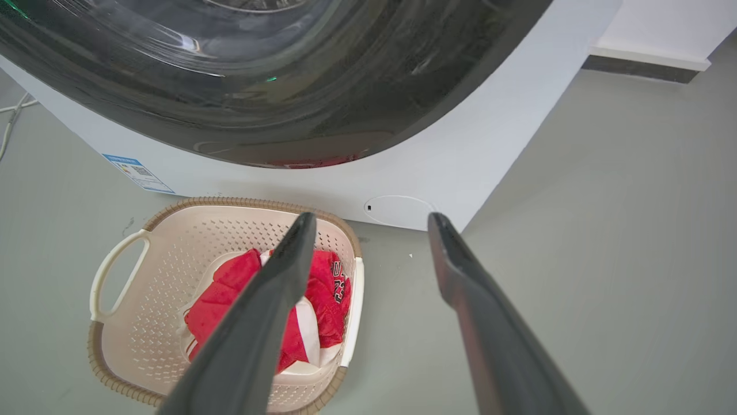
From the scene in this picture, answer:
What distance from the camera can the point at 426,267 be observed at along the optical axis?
0.50m

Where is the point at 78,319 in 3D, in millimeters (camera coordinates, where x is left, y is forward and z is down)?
(491, 461, 198)

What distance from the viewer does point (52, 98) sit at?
1.141ft

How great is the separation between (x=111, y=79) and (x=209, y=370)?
1.089 feet

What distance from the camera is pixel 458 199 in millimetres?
406

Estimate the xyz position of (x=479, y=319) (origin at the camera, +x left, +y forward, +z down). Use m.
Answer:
(-0.028, 0.069, 0.028)

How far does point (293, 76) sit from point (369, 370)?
0.41m

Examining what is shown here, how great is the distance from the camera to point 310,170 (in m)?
0.40

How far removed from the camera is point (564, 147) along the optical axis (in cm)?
63.1

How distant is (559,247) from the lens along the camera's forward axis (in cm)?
51.4

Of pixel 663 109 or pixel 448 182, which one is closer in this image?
pixel 448 182

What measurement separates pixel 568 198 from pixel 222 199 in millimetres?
637

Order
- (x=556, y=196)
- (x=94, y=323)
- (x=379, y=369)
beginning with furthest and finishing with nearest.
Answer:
(x=556, y=196) > (x=379, y=369) > (x=94, y=323)

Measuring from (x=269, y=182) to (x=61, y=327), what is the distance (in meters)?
0.44

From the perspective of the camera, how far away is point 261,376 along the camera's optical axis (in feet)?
0.21

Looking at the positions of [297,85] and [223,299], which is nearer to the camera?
[297,85]

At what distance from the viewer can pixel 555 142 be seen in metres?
0.64

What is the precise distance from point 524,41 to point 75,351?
725 mm

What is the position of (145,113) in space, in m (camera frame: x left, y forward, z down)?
(0.228, 0.288, -0.094)

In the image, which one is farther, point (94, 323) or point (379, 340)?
point (379, 340)

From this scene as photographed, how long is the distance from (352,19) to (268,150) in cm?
15.6

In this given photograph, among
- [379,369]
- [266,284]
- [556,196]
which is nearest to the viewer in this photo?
[266,284]

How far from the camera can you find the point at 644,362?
0.41 metres
